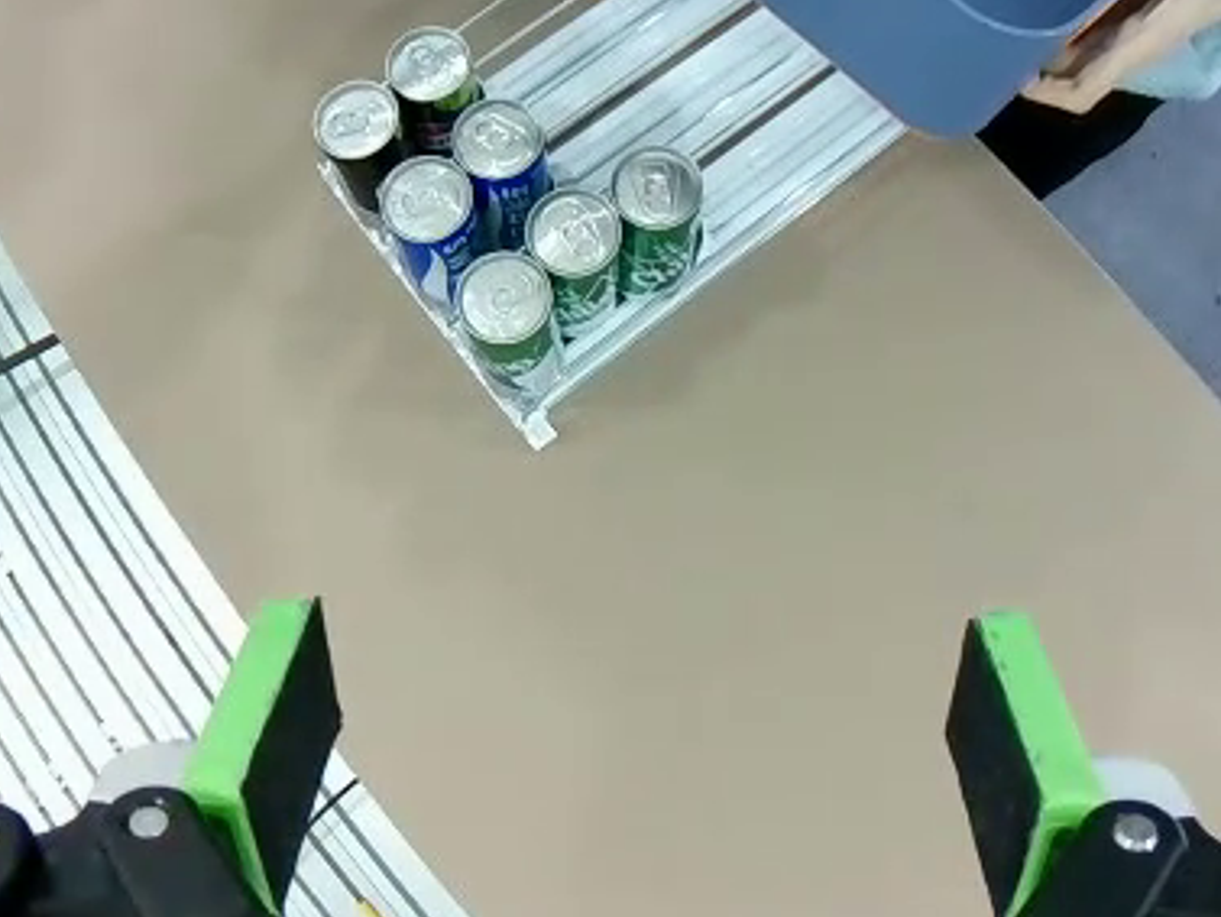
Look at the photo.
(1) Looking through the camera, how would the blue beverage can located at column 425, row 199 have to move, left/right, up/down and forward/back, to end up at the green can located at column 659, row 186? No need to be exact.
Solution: 13 cm to the right; 1 cm up; 0 cm forward.
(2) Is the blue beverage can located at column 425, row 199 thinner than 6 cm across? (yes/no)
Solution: Yes.
